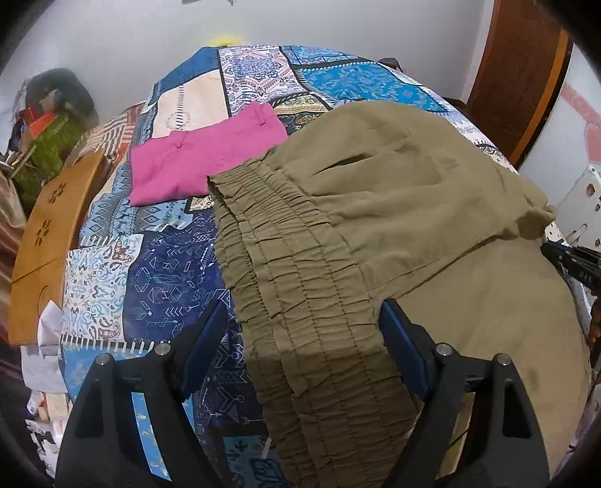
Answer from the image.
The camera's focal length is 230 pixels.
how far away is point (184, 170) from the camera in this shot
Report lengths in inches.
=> 11.8 inches or so.
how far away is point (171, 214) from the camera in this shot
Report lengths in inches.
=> 10.6 inches or so.
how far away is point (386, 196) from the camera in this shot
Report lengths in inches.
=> 5.5 inches or so.
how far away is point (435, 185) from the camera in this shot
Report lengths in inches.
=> 5.5 inches or so.
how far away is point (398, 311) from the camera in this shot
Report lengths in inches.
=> 3.7 inches or so.
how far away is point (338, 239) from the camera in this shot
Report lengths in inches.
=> 5.0 inches or so.
